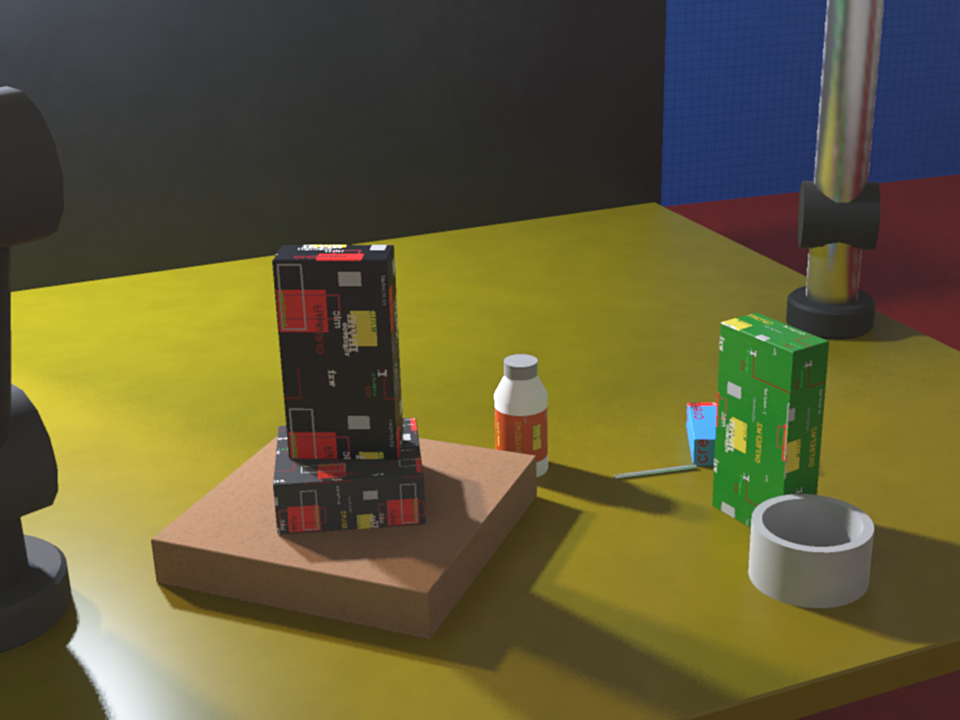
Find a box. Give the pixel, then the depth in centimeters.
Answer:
[339, 351], 103.4 centimeters

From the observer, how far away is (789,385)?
1042mm

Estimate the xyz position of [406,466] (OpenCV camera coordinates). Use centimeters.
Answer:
(-5.8, 8.4, 105.5)

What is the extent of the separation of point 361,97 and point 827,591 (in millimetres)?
1063

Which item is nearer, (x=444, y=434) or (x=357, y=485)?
(x=357, y=485)

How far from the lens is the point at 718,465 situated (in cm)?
113.8

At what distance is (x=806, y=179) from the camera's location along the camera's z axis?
171.02 inches

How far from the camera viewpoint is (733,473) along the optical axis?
3.685 ft

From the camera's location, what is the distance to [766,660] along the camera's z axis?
0.947 metres

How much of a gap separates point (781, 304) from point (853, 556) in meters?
0.666

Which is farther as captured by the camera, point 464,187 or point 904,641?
point 464,187

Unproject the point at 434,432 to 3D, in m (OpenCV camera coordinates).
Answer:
(-0.044, 0.071, 1.309)

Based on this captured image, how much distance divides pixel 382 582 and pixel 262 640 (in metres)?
0.098

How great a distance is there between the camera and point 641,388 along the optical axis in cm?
139.7

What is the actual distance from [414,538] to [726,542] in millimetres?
260

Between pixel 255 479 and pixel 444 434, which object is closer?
pixel 255 479

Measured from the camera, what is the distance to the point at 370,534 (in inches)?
41.17

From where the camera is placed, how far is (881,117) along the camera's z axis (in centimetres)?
434.3
